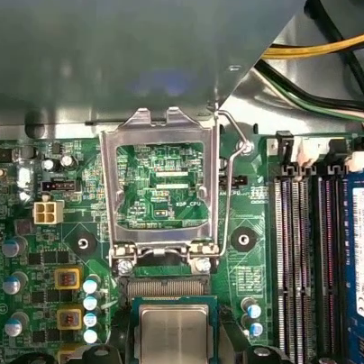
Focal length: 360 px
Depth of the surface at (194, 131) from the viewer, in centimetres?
Roughly 14.6 cm
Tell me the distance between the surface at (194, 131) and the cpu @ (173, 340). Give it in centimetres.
Roughly 8.9 cm
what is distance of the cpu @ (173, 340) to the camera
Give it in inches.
Roughly 5.9 in
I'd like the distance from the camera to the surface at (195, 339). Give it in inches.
Roughly 6.0 in
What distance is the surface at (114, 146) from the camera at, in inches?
Roughly 5.8 in
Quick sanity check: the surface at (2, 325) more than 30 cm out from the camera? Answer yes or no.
No
